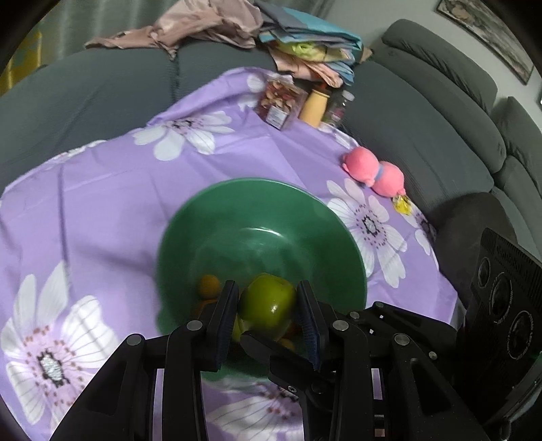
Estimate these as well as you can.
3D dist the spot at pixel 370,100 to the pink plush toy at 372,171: 306 mm.
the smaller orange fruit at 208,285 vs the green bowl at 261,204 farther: The green bowl.
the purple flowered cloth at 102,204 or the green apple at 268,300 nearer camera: The green apple.
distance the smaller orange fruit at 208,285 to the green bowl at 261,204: 114 mm.
